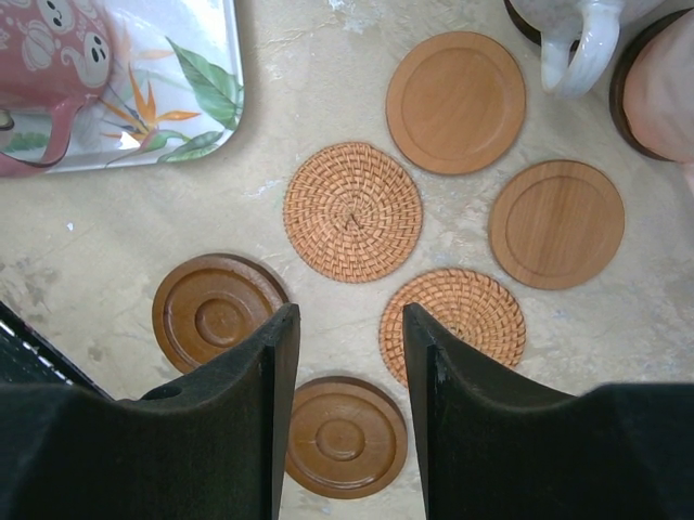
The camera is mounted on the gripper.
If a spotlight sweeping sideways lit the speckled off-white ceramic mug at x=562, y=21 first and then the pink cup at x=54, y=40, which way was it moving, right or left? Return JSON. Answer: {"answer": "left"}
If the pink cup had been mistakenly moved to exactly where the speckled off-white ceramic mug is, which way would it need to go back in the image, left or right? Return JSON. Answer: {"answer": "left"}
